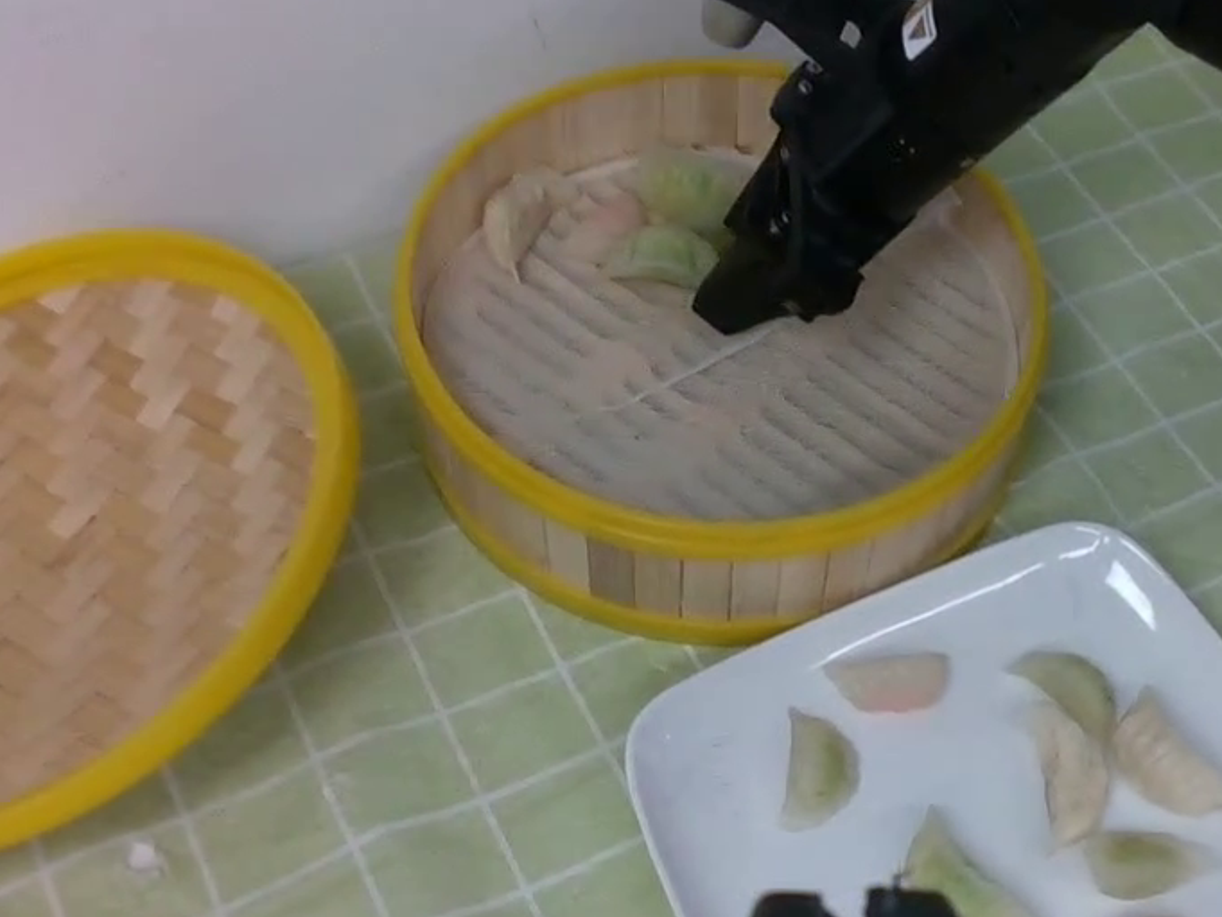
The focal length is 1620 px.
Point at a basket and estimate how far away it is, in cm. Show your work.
Position in the image: (698, 476)
Endpoints: (423, 418), (1039, 270)
Span in pixels = √((1039 − 423)² + (418 − 270)²) = 634 px
Physical span ≈ 25.1 cm
Distance = focal length × physical span ÷ span in pixels = 1620 × 25.1 ÷ 634 = 64.1 cm
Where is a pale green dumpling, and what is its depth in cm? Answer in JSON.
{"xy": [666, 257], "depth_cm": 68.9}
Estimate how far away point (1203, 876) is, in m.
0.58
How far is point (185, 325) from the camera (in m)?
0.63
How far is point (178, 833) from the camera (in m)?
0.57
